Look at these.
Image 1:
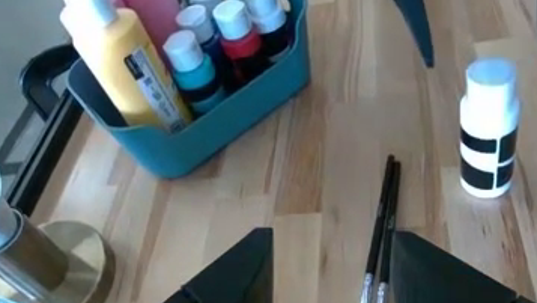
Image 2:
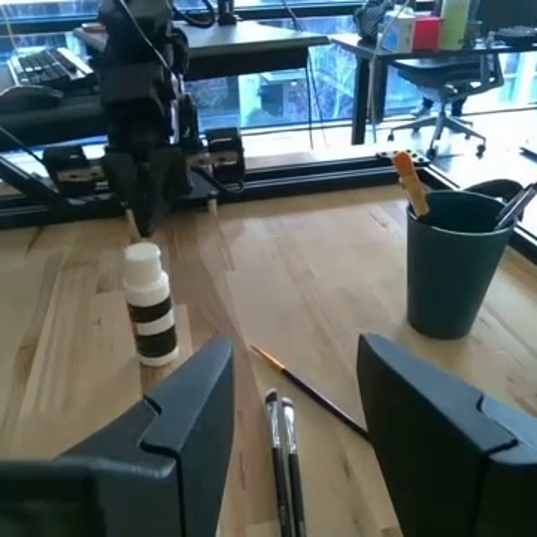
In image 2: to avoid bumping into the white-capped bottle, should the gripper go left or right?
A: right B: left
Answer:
A
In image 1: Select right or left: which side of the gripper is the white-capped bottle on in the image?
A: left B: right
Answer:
B
